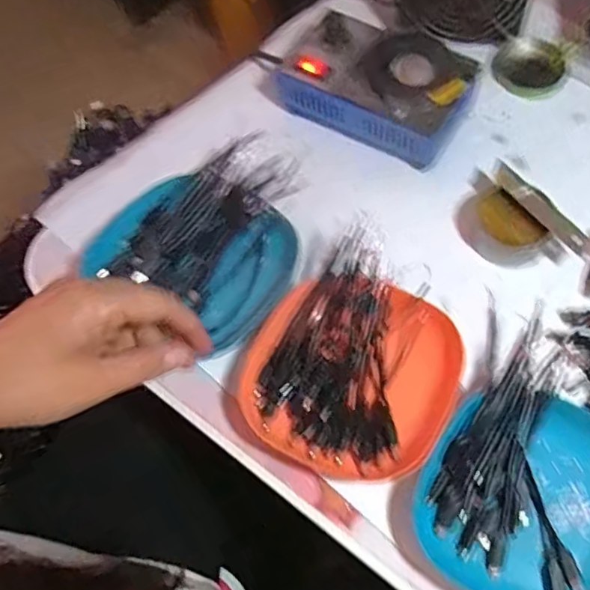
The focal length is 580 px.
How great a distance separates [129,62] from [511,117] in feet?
3.76

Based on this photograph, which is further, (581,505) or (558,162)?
(558,162)

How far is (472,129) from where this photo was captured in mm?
514

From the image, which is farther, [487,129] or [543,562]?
[487,129]

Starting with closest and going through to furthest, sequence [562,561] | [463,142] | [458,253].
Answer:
[562,561] < [458,253] < [463,142]

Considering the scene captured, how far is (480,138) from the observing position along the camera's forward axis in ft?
1.68

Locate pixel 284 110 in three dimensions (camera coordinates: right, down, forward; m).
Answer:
(-0.004, -0.151, 0.527)

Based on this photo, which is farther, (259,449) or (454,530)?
(259,449)

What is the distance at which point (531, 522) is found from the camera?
0.35m

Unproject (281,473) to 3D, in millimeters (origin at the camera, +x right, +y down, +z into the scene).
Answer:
(-7, 123, 391)

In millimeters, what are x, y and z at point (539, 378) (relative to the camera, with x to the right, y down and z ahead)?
(165, 57, 368)

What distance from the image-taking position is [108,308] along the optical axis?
327mm

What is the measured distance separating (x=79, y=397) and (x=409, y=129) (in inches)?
12.67

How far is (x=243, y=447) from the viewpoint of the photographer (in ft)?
1.32

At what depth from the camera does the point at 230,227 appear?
0.47 metres

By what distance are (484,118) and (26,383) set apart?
414mm

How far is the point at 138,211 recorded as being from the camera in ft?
1.59

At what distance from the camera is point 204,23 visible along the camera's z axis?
55.13 inches

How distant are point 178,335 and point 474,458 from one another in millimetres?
203

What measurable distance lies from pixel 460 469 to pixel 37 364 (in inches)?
9.96

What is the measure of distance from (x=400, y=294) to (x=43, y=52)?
1326 mm

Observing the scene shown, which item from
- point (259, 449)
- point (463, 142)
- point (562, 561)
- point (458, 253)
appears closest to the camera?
point (562, 561)

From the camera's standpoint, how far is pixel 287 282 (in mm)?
445
